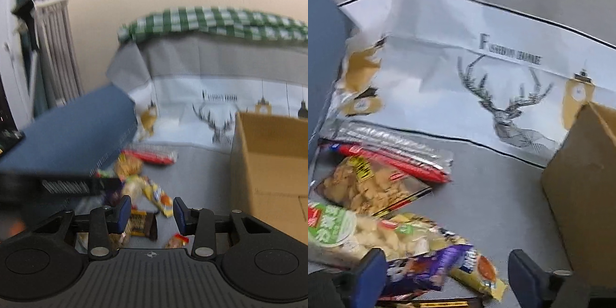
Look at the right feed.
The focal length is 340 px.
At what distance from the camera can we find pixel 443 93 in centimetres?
57.6

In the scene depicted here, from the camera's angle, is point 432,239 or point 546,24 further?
point 546,24

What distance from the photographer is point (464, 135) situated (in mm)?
482

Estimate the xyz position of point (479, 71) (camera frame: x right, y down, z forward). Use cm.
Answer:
(3.1, -14.5, 58.8)

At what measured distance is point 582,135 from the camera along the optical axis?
40.4 centimetres

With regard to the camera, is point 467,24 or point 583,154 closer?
point 583,154

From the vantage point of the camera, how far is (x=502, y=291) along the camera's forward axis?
0.972ft

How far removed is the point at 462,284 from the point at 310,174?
0.20 meters

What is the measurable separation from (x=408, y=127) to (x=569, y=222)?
9.55 inches

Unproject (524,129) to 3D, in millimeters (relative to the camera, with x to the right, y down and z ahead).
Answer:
(107, -43, 575)

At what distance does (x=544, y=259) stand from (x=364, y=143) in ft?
0.80

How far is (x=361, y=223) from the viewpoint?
26.3 cm

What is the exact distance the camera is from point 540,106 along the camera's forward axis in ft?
2.06

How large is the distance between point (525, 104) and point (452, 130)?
19.7 cm

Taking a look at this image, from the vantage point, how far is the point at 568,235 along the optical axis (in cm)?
39.2

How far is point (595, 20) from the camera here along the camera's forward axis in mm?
605

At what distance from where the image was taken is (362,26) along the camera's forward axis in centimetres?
42.0

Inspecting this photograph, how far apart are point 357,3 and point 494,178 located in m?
0.30

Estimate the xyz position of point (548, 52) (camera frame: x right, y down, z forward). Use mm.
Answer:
(163, -193, 610)

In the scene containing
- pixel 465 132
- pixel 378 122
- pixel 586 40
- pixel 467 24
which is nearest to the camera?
pixel 378 122

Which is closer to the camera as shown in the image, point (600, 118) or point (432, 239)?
point (432, 239)

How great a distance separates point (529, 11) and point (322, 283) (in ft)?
1.96

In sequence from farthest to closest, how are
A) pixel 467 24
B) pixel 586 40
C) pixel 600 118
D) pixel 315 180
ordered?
pixel 586 40 > pixel 467 24 > pixel 600 118 > pixel 315 180
